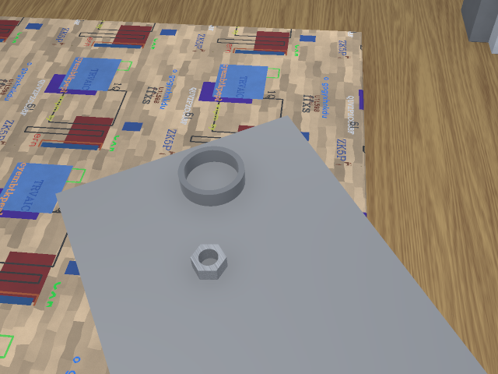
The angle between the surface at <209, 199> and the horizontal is 89 degrees.
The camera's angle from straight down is 41 degrees.
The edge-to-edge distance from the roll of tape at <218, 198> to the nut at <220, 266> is 77 millimetres.
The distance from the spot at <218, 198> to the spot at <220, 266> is 111 millimetres.
